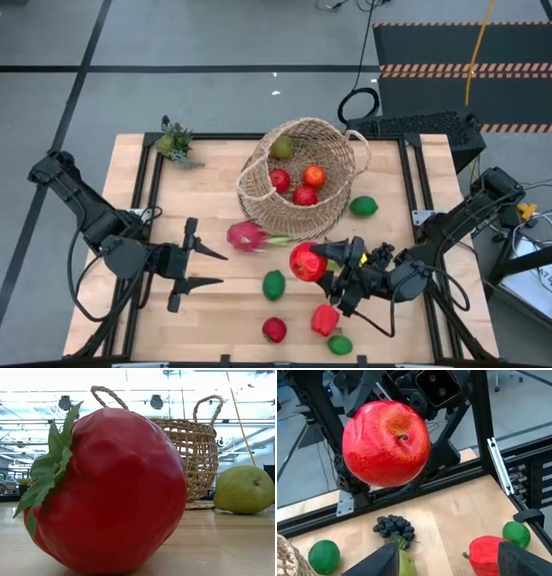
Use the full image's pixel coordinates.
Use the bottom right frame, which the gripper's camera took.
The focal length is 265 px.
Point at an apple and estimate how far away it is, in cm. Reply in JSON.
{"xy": [385, 442], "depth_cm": 21.9}
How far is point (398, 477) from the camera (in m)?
0.23
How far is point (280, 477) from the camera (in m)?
3.32
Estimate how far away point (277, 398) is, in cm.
524.1
